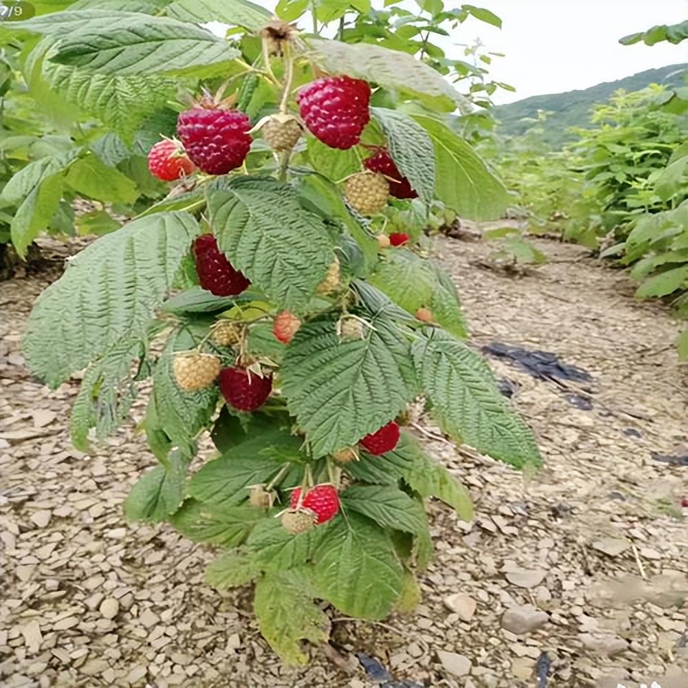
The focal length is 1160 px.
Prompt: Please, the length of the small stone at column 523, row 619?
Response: 26 mm

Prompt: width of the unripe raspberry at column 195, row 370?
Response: 14 mm

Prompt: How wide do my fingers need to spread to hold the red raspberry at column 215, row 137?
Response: 20 mm

